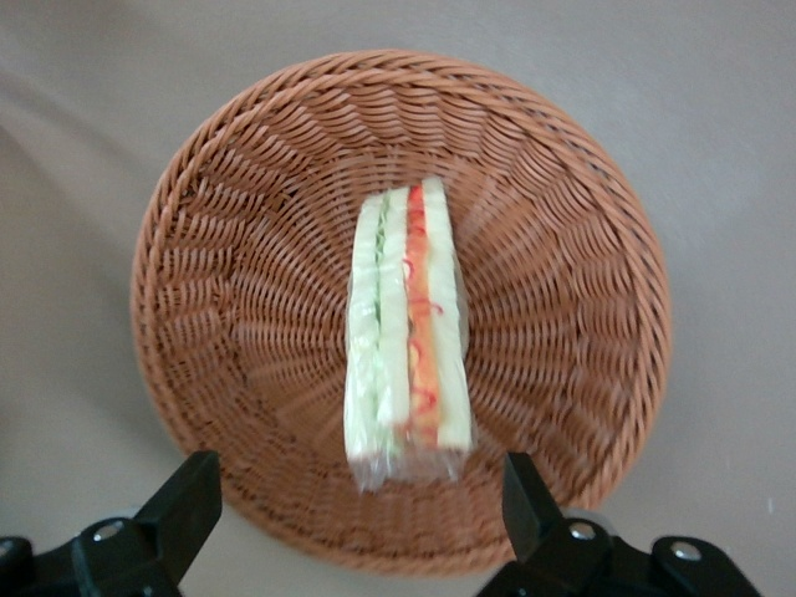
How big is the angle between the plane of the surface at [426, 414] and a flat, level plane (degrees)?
38 deg
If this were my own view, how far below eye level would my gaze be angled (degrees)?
72 deg
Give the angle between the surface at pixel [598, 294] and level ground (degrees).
62 deg
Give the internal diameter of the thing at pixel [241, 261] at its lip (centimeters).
27.2 cm
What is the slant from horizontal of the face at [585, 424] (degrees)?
62 deg
